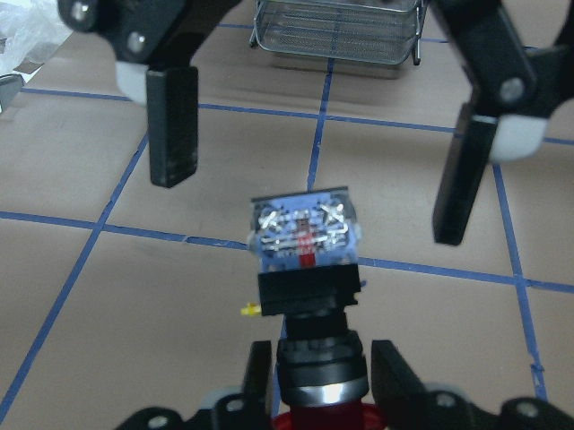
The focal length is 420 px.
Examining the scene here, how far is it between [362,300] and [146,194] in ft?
0.96

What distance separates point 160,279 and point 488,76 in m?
0.41

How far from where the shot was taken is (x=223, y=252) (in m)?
0.47

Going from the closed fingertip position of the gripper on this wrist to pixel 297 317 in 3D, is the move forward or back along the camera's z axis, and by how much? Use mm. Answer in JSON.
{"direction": "back", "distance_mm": 30}

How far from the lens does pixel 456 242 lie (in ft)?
0.42

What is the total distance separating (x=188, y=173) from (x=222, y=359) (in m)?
0.28

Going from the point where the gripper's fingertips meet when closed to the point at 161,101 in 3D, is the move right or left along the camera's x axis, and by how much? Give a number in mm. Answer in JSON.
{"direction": "left", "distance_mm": 53}

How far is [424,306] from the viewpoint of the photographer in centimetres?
42.8

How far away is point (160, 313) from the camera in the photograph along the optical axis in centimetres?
42.4

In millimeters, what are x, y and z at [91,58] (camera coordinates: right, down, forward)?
(-333, -267, 700)

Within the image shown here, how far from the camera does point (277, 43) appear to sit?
0.70 meters

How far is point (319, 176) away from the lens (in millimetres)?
538

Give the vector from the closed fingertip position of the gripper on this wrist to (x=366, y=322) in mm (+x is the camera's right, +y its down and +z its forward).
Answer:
(65, 50, 258)

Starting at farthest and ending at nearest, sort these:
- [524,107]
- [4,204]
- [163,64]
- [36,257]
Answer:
1. [4,204]
2. [36,257]
3. [163,64]
4. [524,107]

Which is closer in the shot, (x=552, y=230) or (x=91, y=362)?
(x=91, y=362)

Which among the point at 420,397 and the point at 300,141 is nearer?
the point at 420,397

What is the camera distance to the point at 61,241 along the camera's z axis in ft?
1.56

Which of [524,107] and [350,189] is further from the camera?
[350,189]

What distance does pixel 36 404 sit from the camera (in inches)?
14.63

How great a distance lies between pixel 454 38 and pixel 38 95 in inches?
27.74

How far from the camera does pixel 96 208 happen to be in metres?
0.51

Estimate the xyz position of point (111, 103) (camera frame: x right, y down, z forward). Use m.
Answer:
(-0.269, -0.171, 0.628)

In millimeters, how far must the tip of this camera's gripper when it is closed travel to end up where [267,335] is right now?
259

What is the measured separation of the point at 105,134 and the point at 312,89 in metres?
0.31

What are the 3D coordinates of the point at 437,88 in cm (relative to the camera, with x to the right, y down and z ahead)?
(23.1, -20.2, 65.2)

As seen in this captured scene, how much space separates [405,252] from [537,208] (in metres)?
0.18

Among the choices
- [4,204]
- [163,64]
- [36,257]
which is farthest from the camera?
[4,204]
